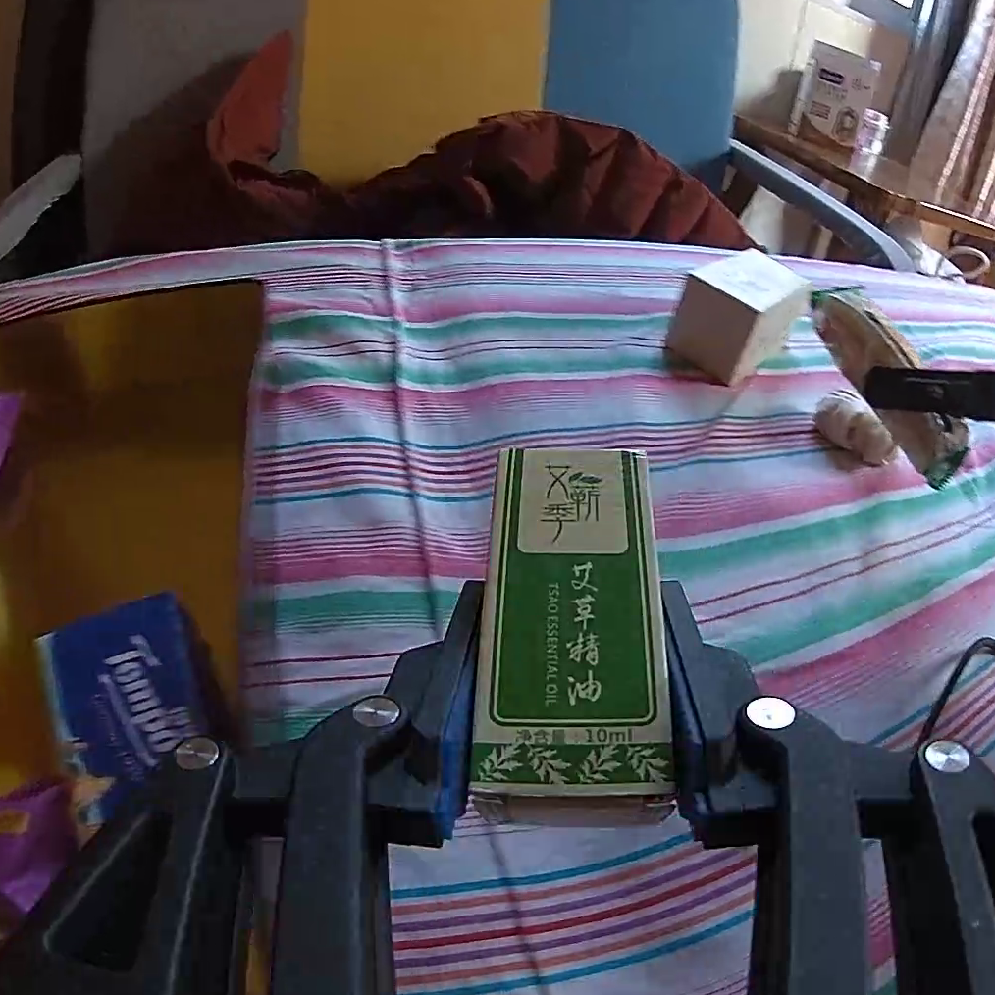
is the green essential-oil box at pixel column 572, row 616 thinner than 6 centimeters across Yes
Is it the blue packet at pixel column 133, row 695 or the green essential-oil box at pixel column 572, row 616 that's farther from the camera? blue packet
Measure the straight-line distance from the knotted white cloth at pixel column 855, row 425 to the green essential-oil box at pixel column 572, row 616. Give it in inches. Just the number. 10.4
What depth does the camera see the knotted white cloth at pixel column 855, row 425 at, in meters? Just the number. 0.306
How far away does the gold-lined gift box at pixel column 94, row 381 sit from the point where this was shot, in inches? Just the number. 9.3
